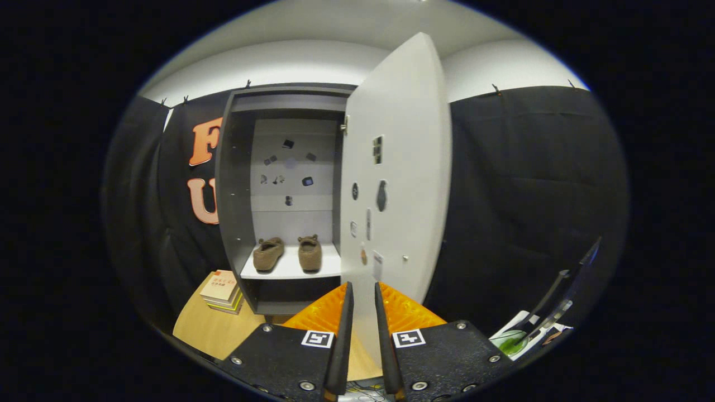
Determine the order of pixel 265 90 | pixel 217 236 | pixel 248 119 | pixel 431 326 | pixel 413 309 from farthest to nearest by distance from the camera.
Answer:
pixel 217 236 → pixel 248 119 → pixel 265 90 → pixel 413 309 → pixel 431 326

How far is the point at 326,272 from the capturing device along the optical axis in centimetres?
55.3

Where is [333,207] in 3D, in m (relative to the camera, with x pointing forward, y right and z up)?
(0.748, -0.118, 0.002)

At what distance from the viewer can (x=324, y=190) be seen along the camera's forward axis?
2.430 feet

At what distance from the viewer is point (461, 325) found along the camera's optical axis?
62 millimetres

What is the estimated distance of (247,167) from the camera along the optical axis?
1.900 ft

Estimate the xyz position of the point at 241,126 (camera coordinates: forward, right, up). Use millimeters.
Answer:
(447, -396, 308)

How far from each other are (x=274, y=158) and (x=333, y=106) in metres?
0.371

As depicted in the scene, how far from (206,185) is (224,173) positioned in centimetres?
41.8

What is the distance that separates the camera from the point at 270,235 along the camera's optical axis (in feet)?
2.299

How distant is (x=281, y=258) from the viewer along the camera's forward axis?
60.2 centimetres

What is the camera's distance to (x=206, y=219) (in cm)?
65.0

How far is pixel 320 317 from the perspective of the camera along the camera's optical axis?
85 mm

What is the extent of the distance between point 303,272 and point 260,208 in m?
0.353

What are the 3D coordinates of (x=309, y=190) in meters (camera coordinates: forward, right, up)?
(0.723, -0.215, 0.083)

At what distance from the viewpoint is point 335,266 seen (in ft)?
1.954

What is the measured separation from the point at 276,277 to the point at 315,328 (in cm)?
50.5

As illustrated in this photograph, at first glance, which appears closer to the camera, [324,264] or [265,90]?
[265,90]

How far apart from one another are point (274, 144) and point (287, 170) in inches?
5.28

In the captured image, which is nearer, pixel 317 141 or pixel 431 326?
pixel 431 326

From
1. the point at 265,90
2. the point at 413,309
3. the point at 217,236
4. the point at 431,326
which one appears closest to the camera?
the point at 431,326

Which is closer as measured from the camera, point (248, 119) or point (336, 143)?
point (248, 119)

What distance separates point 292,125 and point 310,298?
2.696ft
